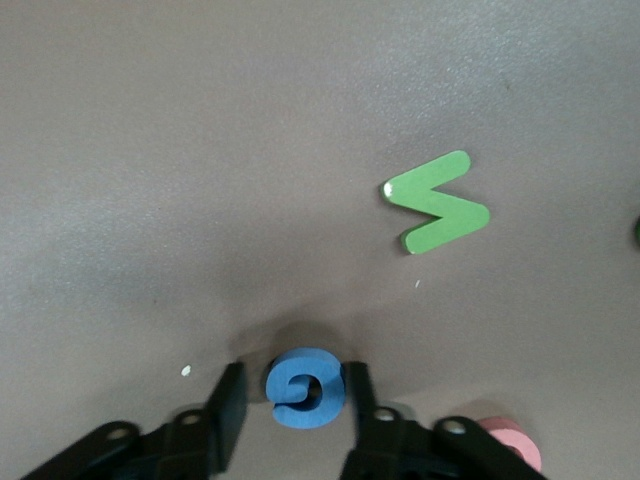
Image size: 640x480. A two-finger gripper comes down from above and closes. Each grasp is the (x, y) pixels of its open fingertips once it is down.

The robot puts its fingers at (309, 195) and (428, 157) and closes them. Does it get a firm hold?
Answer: No

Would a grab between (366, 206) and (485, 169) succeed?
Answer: Yes

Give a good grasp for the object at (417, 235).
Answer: [[408, 143], [447, 262]]

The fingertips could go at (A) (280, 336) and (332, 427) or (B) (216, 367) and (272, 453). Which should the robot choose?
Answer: A

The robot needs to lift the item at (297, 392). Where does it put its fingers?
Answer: [[242, 378], [373, 390]]

